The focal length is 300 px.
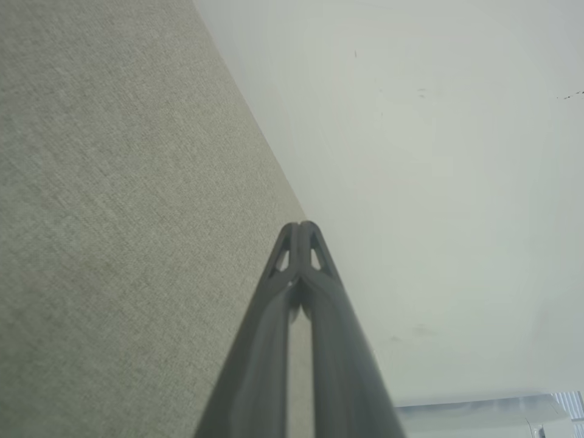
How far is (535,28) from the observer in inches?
17.13

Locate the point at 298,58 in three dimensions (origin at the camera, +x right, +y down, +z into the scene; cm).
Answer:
(1.3, -29.4, 53.5)

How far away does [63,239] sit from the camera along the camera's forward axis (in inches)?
5.74

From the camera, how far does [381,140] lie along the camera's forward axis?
59.5cm

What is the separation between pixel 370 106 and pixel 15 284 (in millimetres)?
564

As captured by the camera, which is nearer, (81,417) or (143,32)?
(81,417)

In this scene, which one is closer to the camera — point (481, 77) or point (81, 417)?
point (81, 417)

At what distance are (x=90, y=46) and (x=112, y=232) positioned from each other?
0.11 m

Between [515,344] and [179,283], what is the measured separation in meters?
1.13

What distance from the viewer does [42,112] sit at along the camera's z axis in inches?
5.85

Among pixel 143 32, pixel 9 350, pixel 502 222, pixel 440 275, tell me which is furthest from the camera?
pixel 440 275

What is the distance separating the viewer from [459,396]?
1.09 meters

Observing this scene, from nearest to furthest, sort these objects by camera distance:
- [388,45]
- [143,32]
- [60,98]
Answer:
1. [60,98]
2. [143,32]
3. [388,45]

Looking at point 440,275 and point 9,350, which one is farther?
point 440,275

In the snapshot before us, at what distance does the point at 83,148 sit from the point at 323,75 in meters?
0.48

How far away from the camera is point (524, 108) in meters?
0.51

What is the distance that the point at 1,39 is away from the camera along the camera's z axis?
0.14 metres

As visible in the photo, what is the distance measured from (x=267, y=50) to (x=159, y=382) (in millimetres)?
542

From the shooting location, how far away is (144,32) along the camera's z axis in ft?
0.73

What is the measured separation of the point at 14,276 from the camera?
0.13m

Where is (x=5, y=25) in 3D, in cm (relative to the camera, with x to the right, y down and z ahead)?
(-13.8, -9.3, 14.0)

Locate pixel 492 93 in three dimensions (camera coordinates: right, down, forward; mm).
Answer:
(366, -230, 505)

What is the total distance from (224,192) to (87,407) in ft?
0.54
